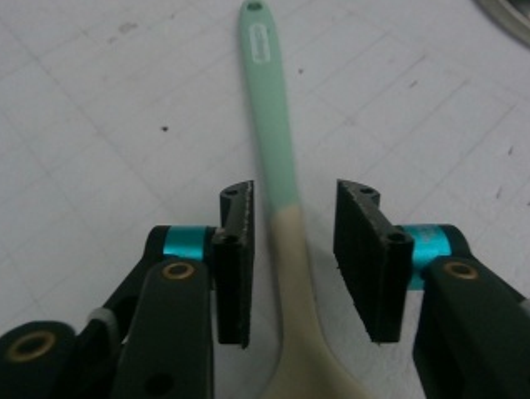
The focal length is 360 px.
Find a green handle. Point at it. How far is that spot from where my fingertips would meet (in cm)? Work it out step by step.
Where the fingertips would meet: pixel (286, 219), depth ≈ 11.2 cm
Green handle: pixel (262, 59), depth ≈ 15.1 cm
Forward = object depth − fingertip depth = 15.1 − 11.2 = 3.9 cm
Right of the fingertips ≈ -0.7 cm
Down from the fingertips ≈ -6.4 cm
Distance = √(forward² + right² + down²) = √(3.9² + (-0.7)² + (-6.4)²) = 7.5 cm
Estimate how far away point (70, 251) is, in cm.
11.4
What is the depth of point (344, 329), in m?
0.100
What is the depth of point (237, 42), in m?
0.157
